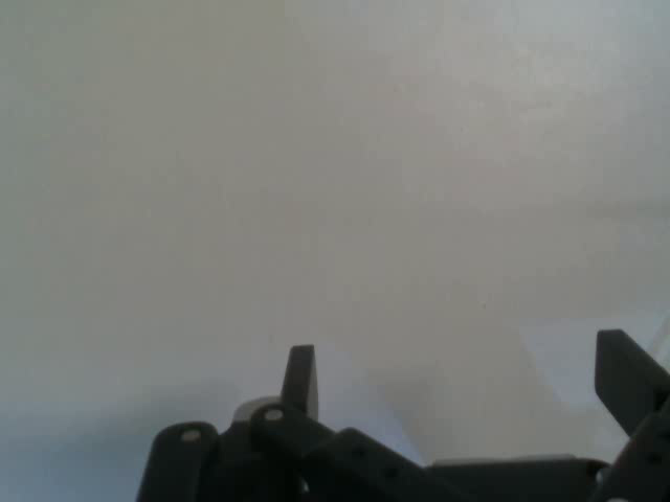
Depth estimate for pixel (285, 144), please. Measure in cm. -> Pixel (285, 144) sits about 30.2 cm away.
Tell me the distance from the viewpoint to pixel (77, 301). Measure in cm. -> It's 29.9 cm away.
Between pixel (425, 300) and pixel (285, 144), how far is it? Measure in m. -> Roughly 0.102 m.
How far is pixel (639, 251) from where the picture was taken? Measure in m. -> Depth: 0.317 m.
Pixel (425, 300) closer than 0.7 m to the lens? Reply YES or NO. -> YES.
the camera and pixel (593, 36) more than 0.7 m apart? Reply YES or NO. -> NO.
